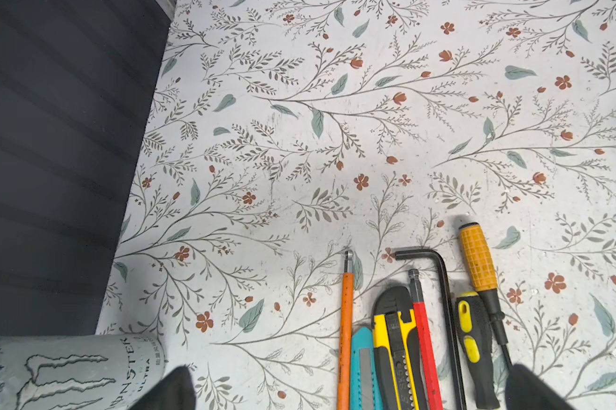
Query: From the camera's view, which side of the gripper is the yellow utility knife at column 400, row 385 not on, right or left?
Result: Left.
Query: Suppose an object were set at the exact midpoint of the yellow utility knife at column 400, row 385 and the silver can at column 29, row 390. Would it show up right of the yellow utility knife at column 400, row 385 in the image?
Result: No.
